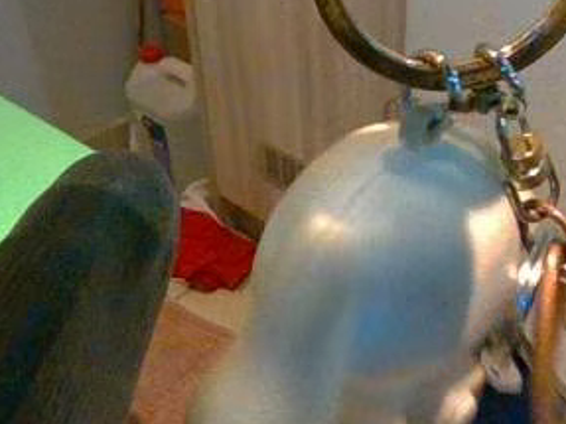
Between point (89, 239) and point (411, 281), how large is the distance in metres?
0.042

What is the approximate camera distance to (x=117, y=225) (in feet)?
0.282

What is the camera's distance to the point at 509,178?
105mm

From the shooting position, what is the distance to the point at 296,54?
93.7 cm

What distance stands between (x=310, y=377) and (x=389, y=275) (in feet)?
0.055

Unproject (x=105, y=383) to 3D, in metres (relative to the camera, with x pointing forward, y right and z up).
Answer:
(0.078, -0.017, -0.016)

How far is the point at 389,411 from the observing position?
0.110 meters

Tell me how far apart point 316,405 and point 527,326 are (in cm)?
3.0

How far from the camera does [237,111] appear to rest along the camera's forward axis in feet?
3.542

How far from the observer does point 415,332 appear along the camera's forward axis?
104mm

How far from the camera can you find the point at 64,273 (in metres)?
0.076

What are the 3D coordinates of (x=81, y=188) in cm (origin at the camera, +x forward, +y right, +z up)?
(8.9, -2.2, 0.3)

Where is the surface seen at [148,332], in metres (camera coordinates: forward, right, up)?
(0.093, -0.015, -0.013)

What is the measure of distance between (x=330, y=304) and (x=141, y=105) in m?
1.163

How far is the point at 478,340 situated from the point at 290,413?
2.7cm

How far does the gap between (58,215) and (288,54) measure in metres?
0.884

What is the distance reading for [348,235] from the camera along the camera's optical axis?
10.2 cm

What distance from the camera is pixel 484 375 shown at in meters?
0.110
